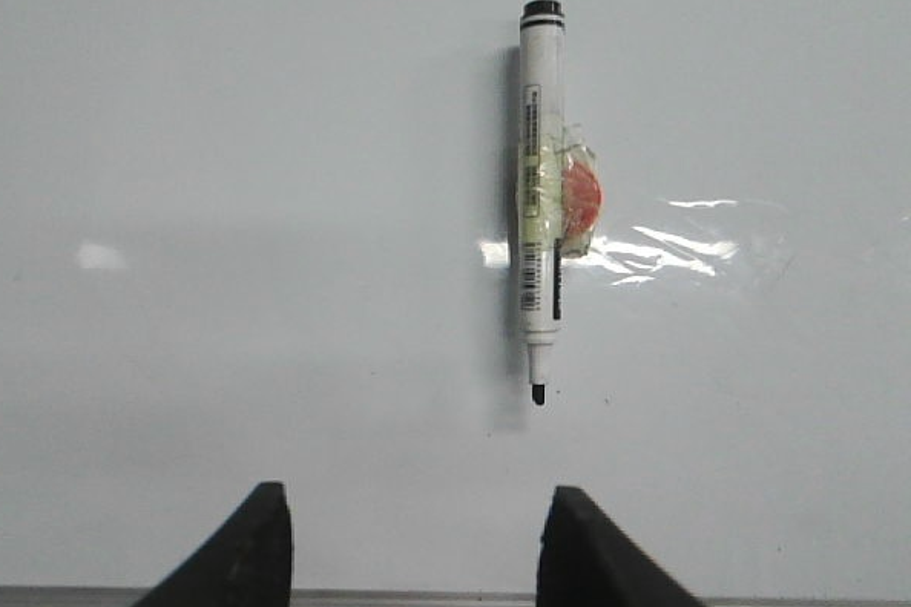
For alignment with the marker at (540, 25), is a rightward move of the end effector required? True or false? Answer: true
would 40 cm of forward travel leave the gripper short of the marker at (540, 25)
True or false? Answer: false
